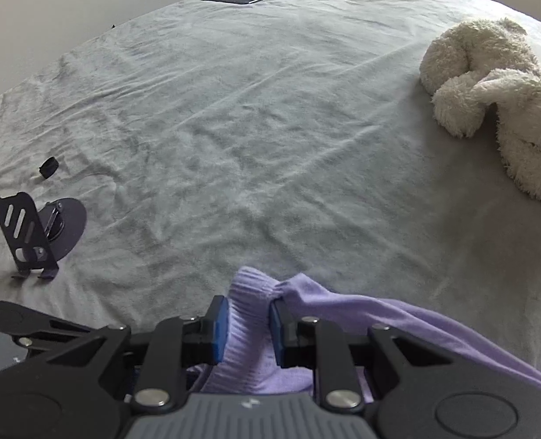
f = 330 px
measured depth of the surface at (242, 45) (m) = 0.50
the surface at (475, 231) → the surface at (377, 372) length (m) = 0.22
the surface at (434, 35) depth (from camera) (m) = 0.51
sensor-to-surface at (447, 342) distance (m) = 0.18
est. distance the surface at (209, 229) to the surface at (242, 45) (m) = 0.39
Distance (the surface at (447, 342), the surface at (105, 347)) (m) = 0.20
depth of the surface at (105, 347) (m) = 0.07
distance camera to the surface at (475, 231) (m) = 0.24
